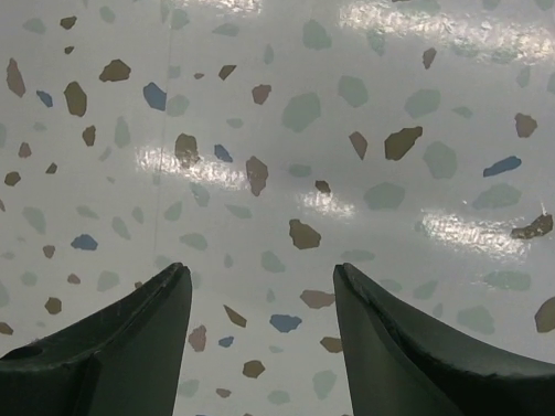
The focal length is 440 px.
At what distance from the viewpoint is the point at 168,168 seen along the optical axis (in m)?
0.24

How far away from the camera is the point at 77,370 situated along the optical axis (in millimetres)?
59

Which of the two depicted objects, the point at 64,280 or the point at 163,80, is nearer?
the point at 163,80

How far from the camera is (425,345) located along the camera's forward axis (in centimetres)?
7.7

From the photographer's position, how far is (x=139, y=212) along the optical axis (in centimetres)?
25.4

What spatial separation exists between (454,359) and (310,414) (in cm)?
23.0

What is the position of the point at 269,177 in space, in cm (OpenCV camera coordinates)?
(-0.4, -1.6, 22.9)

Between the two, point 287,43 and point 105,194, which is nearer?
point 287,43

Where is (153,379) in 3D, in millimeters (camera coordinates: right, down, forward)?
(-29, 40, 98)

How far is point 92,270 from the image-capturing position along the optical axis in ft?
0.91

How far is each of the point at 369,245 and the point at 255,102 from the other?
94mm

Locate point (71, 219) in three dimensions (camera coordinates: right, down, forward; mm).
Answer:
(-130, 7, 268)

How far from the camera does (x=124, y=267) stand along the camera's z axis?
269 mm

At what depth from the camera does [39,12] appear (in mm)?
231

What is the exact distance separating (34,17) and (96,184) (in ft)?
0.32

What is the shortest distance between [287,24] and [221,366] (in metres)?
0.20

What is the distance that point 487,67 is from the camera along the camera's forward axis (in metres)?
0.19

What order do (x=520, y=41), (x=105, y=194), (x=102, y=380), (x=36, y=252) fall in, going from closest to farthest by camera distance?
(x=102, y=380), (x=520, y=41), (x=105, y=194), (x=36, y=252)

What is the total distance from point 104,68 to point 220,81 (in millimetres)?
66

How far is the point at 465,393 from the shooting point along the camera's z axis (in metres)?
0.05

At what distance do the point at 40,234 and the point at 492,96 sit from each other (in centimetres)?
27.2

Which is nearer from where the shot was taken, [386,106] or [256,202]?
[386,106]

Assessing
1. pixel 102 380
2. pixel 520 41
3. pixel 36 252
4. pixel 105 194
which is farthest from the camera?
pixel 36 252
